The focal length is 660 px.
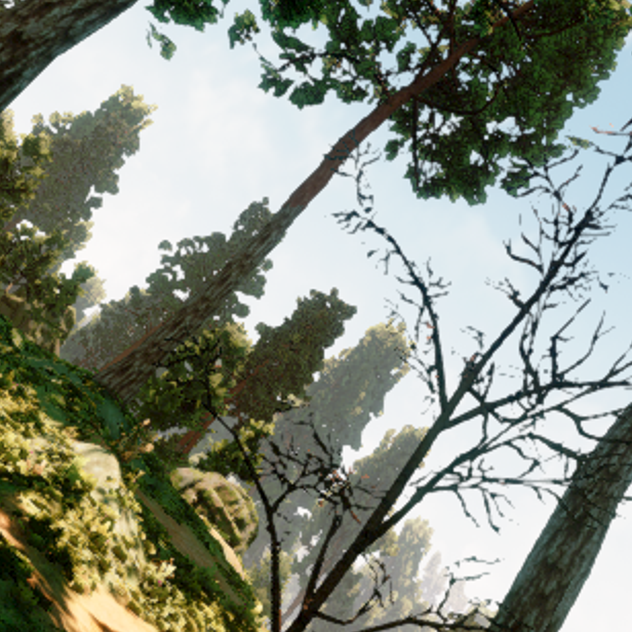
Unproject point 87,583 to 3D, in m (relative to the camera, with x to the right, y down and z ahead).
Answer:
(-2.91, 3.39, 8.97)

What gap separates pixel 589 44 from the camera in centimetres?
2336

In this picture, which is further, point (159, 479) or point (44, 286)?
point (44, 286)

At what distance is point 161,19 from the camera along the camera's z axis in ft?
61.6

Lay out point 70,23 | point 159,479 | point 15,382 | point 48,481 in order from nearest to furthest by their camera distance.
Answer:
point 70,23
point 48,481
point 15,382
point 159,479

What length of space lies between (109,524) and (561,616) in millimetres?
6484

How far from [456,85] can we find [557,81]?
13.6ft

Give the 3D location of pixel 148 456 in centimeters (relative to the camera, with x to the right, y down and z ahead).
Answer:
(-423, 350, 1752)

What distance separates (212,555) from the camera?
16501mm

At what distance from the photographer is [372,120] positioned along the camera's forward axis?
21.6 meters

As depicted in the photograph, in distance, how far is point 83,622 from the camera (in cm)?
818

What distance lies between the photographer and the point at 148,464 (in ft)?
56.9

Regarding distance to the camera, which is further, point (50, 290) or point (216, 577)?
point (50, 290)

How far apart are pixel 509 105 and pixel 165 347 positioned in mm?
13896

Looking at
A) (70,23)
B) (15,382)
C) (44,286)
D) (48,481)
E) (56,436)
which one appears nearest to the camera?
(70,23)

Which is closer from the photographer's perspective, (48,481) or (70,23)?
(70,23)

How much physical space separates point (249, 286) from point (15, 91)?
2552 inches

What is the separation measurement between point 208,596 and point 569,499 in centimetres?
674

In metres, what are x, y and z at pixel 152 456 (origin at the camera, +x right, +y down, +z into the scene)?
(-4.15, 3.53, 17.65)

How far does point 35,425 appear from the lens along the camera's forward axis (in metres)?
12.7

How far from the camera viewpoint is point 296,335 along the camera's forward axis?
54738mm

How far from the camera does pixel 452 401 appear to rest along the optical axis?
667cm

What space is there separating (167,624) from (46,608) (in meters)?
3.37
